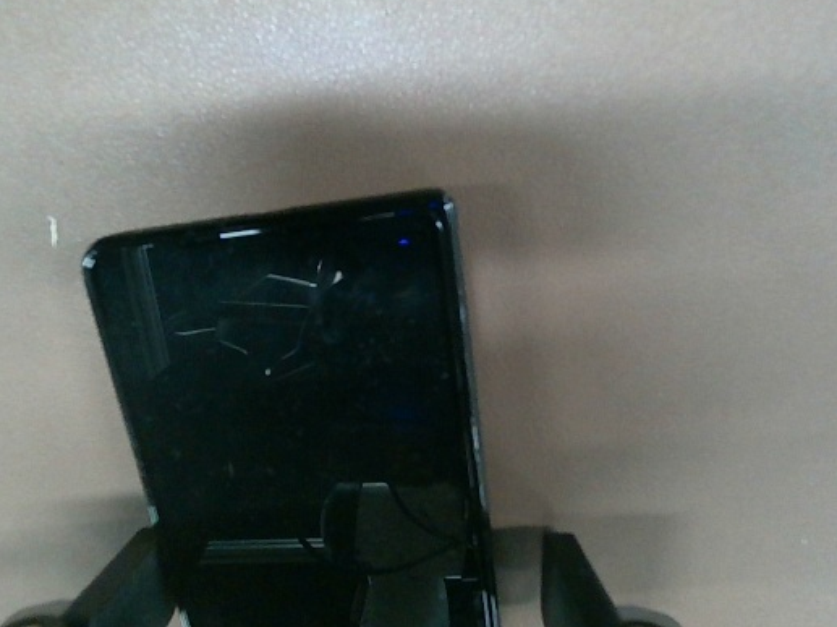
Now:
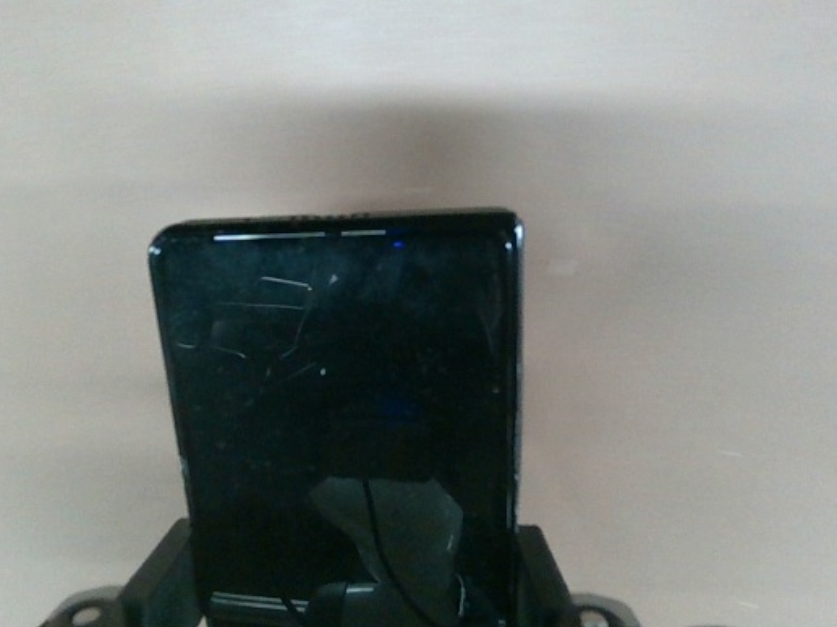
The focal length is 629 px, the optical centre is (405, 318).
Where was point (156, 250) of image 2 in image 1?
moved
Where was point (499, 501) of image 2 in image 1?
moved
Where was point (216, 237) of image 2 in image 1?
moved
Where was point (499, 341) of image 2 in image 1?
moved
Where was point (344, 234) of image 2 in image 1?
moved
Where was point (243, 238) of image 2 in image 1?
moved
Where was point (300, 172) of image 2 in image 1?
out of view
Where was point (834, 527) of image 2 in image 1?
[676, 597]
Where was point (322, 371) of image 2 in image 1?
moved
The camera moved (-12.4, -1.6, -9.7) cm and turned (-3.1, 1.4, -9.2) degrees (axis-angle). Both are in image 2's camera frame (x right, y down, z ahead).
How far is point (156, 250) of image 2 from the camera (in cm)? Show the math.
Match in image 1: it moved, so can't triangulate
Estimated depth ≈ 12.2 cm
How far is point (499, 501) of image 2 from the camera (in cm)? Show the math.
Match in image 1: it moved, so can't triangulate
Estimated depth ≈ 12.6 cm
